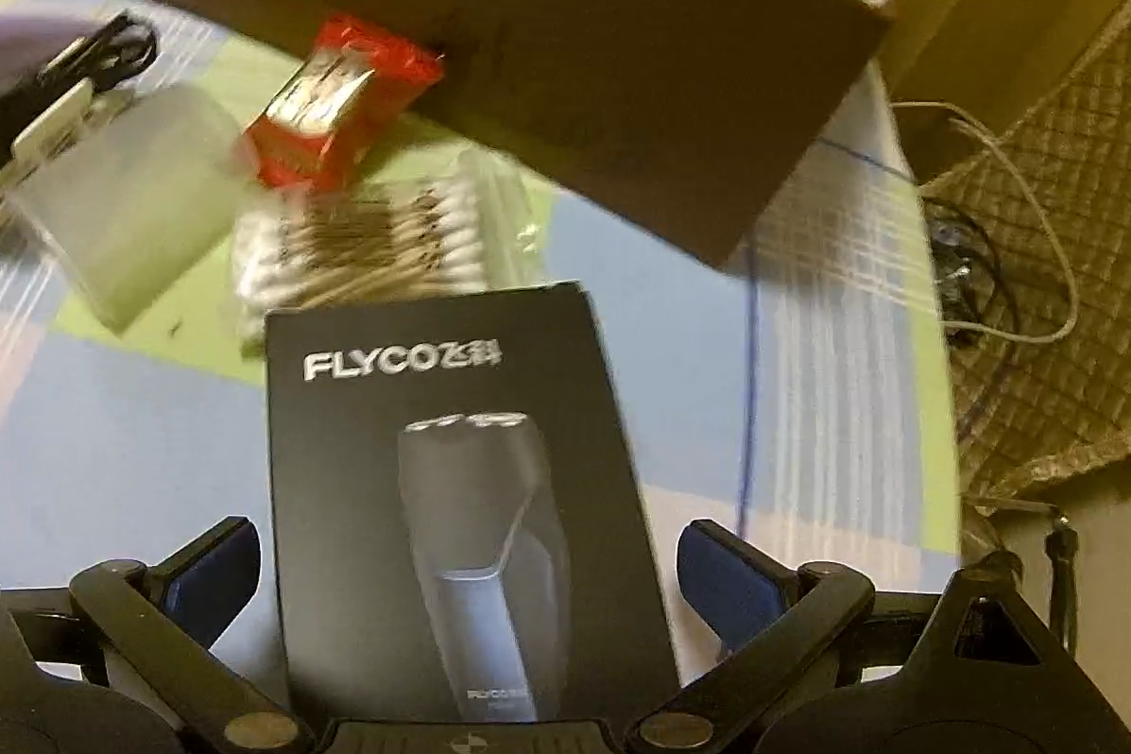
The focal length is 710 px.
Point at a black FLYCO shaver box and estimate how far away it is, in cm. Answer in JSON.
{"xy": [461, 499], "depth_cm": 14.3}
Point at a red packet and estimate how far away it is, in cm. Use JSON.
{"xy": [338, 102], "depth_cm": 21.2}
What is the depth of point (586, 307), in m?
0.167
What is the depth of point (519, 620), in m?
0.132
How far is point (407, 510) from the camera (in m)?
0.141
